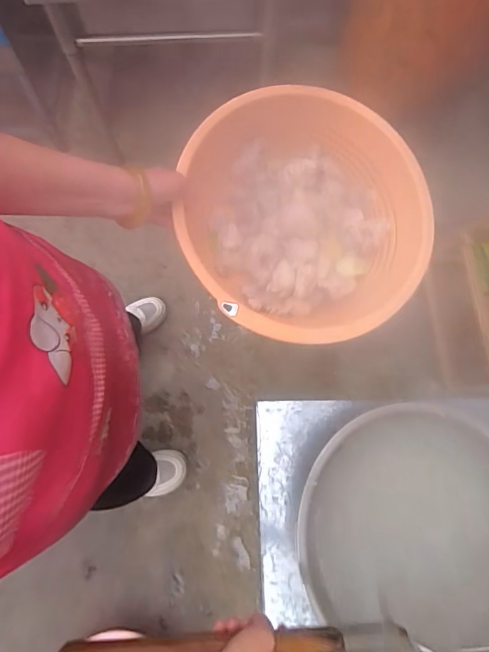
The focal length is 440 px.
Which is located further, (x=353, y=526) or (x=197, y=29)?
(x=197, y=29)

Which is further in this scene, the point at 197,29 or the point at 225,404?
the point at 225,404

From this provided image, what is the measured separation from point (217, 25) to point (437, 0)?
20.45 inches

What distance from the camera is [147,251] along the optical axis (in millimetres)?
1495

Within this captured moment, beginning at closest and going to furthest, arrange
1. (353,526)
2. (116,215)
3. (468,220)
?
(116,215)
(353,526)
(468,220)

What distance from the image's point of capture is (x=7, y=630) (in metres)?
1.288

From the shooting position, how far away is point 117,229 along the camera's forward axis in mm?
1493

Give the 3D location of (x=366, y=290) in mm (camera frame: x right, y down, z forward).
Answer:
(171, -62, 641)

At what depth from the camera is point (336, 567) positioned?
771mm

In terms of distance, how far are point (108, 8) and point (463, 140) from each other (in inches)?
52.91

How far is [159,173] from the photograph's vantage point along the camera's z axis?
510 millimetres

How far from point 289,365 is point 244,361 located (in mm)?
140

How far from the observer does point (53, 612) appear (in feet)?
4.315

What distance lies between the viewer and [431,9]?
87.6 cm

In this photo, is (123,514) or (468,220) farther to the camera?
(123,514)

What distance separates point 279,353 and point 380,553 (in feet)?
2.291

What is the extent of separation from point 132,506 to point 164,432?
20.7 cm

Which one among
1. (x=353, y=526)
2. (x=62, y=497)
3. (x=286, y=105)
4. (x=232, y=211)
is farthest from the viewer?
(x=353, y=526)

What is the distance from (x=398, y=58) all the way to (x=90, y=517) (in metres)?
1.540

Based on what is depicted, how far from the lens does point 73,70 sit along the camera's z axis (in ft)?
4.881

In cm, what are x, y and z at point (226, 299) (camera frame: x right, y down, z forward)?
(-2.4, -4.1, 54.1)

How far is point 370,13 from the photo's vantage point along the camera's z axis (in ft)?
3.204

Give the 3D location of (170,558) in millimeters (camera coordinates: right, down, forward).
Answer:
(-211, 597, 1357)
